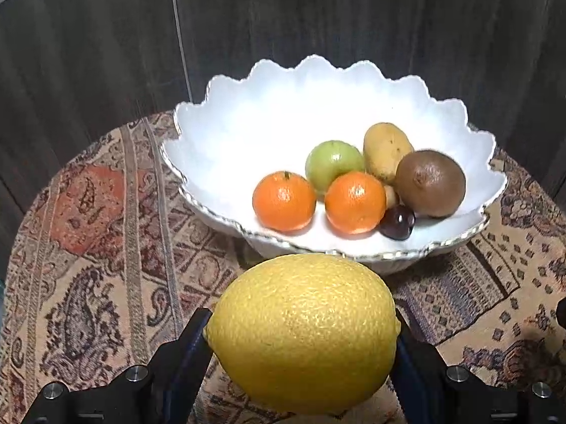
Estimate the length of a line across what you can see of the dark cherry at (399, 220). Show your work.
True size ≈ 2.6 cm
Edge pixels: (390, 239), (406, 208)
Apparent size = √((406 - 390)² + (239 - 208)²) = 35 px
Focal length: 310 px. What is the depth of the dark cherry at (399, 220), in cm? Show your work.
Depth = focal length · true size / apparent size = 310 · 2.6 / 35 = 23.0 cm
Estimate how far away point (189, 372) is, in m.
0.081
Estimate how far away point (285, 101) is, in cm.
32.4
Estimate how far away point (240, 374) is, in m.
0.086
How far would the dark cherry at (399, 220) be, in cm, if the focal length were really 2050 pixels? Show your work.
Depth = focal length · true size / apparent size = 2050 · 2.6 / 35 = 152.3 cm
